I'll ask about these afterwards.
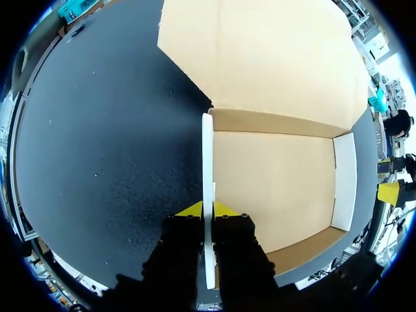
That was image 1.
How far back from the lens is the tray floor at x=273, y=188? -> 12.3 cm.
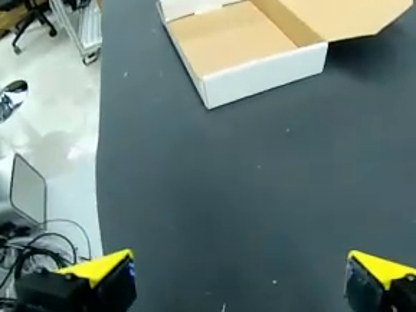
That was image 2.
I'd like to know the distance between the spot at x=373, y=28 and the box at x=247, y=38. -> 16.6 cm.
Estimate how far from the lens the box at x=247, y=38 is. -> 36.9 cm.
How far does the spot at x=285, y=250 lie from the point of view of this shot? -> 22.4 cm.
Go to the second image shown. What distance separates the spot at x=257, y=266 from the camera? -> 22.1 cm.
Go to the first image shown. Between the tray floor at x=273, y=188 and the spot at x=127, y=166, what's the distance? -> 14.1 cm.
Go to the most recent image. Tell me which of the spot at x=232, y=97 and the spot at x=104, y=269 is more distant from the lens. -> The spot at x=232, y=97.
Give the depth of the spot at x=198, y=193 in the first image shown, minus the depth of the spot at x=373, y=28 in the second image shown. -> -14.1 cm.
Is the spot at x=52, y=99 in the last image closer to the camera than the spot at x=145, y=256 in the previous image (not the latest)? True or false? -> False.
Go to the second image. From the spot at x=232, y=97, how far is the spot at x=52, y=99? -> 158.8 cm.
